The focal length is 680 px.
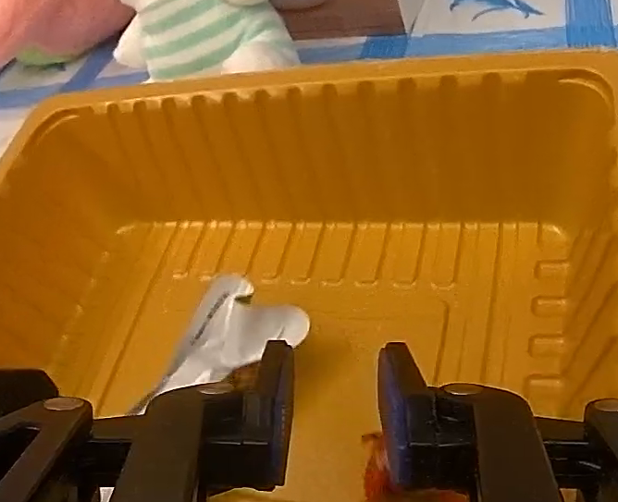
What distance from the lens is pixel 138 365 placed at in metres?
0.287

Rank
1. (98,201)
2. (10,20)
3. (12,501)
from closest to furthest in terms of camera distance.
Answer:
(12,501)
(98,201)
(10,20)

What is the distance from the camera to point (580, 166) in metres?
0.235

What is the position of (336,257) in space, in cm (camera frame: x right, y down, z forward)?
(1.1, 0.3, 29.0)

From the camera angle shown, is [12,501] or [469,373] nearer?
[12,501]

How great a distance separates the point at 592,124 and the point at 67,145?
0.771 feet

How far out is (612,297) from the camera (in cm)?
17.6

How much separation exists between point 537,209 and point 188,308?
152 mm

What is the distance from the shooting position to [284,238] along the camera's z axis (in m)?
0.305

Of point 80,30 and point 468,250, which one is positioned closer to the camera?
point 468,250

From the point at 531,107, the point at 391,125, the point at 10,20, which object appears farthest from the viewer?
the point at 10,20

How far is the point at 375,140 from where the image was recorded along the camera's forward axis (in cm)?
26.6

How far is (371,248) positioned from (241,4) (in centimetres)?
13.8

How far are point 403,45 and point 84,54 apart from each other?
0.887 ft

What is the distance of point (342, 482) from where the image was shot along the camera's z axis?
228 millimetres

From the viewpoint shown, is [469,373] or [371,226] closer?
[469,373]

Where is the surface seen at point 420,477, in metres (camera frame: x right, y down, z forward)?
(0.015, 0.032, 0.093)

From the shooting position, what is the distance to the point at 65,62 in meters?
0.514

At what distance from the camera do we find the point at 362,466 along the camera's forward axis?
0.752 ft

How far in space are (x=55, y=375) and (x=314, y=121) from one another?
161 millimetres

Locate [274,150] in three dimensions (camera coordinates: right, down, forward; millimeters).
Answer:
(-14, -42, 285)

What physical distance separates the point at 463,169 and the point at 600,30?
0.524 feet

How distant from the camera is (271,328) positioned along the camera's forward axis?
0.247 meters
